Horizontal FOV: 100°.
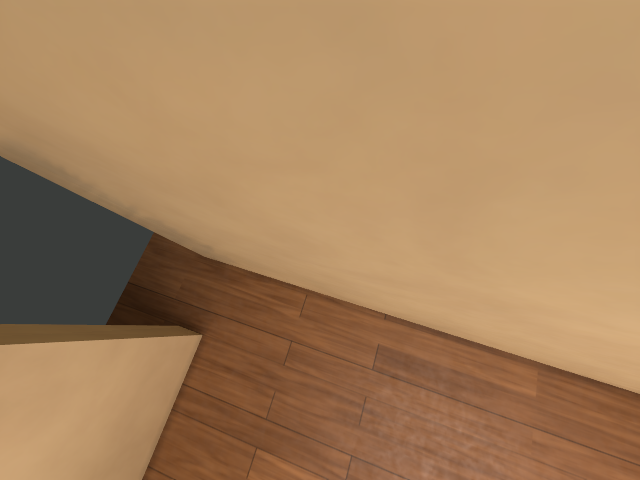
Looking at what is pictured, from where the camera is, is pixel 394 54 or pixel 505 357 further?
pixel 505 357

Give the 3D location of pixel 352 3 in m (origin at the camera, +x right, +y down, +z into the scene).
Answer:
(0.014, -0.104, 0.118)

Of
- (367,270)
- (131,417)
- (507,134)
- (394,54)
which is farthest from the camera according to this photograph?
(131,417)

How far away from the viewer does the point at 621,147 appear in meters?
0.14

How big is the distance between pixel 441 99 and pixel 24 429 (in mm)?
1213

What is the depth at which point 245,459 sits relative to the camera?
1.30 metres

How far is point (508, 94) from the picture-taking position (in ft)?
0.44

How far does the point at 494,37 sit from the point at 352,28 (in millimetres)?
62

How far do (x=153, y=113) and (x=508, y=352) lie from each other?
1.69m

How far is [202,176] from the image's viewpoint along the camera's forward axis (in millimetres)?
373

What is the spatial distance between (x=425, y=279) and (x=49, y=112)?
0.62 metres

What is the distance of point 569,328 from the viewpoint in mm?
524

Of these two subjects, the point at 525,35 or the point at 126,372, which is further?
the point at 126,372

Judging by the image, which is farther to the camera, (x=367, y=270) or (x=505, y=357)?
(x=505, y=357)

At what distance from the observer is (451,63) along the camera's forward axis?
0.13 m

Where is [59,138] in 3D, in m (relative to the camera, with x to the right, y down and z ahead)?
(-0.403, -0.157, 0.412)

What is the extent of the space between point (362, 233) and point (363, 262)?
0.555ft

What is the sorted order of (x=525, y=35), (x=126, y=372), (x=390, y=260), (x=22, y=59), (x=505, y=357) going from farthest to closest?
(x=505, y=357) > (x=126, y=372) > (x=390, y=260) > (x=22, y=59) > (x=525, y=35)

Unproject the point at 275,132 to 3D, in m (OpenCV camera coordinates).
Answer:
(-0.037, -0.090, 0.224)

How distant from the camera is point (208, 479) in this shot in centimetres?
129.2

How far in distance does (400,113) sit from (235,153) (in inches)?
7.11

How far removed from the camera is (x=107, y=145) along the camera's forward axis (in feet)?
1.23

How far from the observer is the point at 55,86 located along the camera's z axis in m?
0.27
